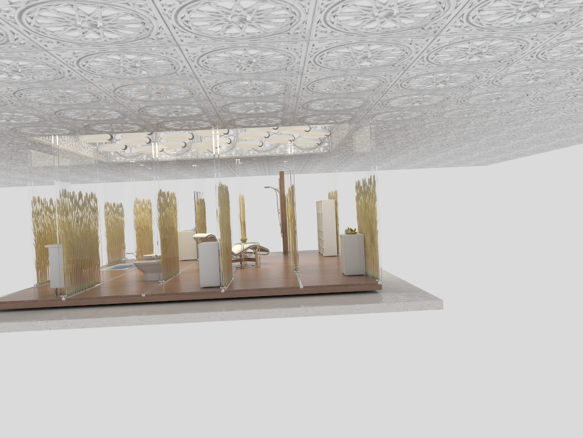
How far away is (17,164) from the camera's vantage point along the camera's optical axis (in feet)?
45.6

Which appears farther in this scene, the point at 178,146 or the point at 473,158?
the point at 473,158

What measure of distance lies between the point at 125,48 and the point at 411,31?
2.71 meters

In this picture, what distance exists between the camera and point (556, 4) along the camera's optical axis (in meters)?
4.40

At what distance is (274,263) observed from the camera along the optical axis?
1235 centimetres

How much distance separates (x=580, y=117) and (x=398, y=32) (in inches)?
289

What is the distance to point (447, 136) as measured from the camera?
12.3 metres

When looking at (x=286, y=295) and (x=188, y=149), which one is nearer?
(x=286, y=295)

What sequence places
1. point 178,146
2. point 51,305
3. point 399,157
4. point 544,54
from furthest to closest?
1. point 399,157
2. point 178,146
3. point 51,305
4. point 544,54

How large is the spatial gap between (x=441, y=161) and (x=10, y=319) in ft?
50.8

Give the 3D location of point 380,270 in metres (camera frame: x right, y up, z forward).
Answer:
(1.43, -0.83, 8.40)

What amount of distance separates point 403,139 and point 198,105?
6.38 metres

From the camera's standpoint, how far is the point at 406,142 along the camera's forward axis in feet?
43.2

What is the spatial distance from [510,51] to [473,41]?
66 cm

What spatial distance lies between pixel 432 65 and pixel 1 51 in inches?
177

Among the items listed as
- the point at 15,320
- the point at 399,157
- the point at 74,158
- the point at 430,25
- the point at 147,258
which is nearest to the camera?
the point at 430,25

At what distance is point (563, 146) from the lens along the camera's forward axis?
15997 millimetres

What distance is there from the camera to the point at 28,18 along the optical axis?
4139 millimetres

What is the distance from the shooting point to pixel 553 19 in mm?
4757

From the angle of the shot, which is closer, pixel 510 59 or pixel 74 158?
pixel 510 59

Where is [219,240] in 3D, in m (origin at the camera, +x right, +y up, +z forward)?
(-1.16, -0.34, 8.44)

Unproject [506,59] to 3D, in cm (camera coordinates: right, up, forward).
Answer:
(244, 181, 597)

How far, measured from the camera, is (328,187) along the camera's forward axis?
596 inches
